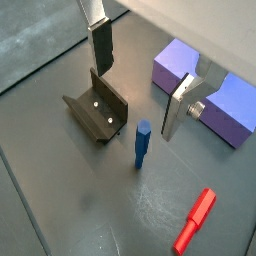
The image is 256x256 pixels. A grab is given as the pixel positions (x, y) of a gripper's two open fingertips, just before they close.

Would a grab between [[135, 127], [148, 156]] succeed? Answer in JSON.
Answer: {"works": true}

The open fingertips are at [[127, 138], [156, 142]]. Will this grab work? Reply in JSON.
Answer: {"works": true}

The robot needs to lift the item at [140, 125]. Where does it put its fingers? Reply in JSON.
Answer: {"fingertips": [[129, 137], [155, 144]]}

